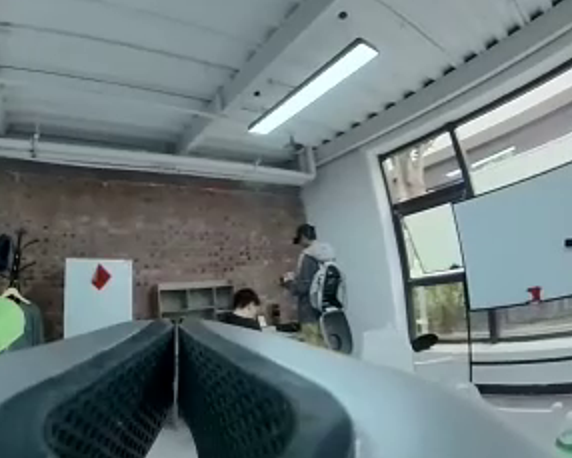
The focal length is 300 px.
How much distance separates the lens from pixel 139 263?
2591 millimetres

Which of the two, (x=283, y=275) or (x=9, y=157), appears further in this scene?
(x=283, y=275)

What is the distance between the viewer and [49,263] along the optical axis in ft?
6.68

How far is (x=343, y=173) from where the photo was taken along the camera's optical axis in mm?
3649

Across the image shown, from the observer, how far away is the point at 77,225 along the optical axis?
2.24 meters

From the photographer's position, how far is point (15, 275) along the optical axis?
1.56 metres

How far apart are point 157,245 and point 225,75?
1.70 m

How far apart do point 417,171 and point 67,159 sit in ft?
11.27

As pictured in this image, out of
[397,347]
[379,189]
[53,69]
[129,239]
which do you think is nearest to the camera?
[397,347]

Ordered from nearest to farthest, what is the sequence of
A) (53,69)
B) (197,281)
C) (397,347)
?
(397,347) < (53,69) < (197,281)

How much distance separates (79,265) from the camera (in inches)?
69.20

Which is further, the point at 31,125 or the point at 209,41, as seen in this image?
the point at 31,125

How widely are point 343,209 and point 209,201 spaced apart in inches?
60.88

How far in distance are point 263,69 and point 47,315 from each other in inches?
100.66

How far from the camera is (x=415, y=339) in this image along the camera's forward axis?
3.10 m

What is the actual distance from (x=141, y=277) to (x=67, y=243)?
29.58 inches

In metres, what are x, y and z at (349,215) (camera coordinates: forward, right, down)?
(3.611, 0.715, -0.150)

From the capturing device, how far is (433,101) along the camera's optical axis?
2.70 m

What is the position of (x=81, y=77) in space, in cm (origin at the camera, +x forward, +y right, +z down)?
(160.9, -139.1, -106.6)

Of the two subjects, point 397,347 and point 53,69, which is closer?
point 397,347

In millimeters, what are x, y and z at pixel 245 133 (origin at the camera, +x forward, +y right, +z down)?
(3030, -389, -983)

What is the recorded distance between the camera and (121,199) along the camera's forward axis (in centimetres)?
253.8

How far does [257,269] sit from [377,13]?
2.67 metres
